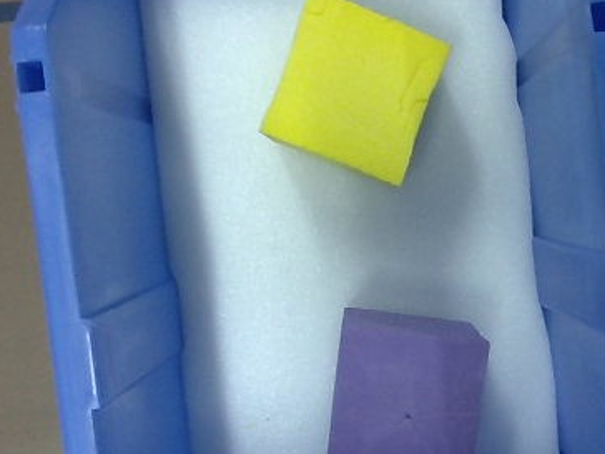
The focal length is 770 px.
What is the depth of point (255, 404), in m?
0.36
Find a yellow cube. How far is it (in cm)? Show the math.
Pixel: (361, 75)
Edges: (330, 158), (381, 15)
Size in pixels = √((381 - 330)² + (158 - 15)²) = 152 px
Real size ≈ 5.9 cm
Depth = focal length · real size / size in pixels = 770 · 5.9 / 152 = 29.9 cm
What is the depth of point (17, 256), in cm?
38.5
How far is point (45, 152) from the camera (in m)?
0.25
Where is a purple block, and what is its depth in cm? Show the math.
Pixel: (409, 386)
Edges: (334, 391), (479, 408)
Size in pixels = √((479 - 334)² + (408 - 391)²) = 146 px
Real size ≈ 5.7 cm
Depth = focal length · real size / size in pixels = 770 · 5.7 / 146 = 30.1 cm
